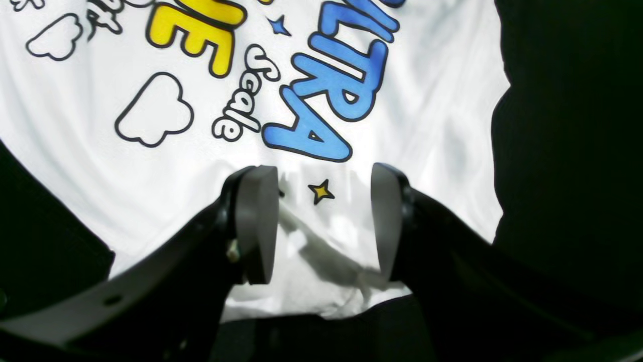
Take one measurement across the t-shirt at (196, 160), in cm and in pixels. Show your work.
Physical span: about 38.4 cm
Edges: (19, 160), (492, 160)
Span in pixels = 492 - 19 = 473 px
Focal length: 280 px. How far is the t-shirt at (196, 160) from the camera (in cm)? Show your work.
Distance = focal length * physical span / span in pixels = 280 * 38.4 / 473 = 22.7 cm
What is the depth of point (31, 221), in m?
0.184
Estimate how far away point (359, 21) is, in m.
0.259
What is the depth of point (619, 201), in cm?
29.7
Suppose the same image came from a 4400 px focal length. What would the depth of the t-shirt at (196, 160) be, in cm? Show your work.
Distance = focal length * physical span / span in pixels = 4400 * 38.4 / 473 = 357.2 cm
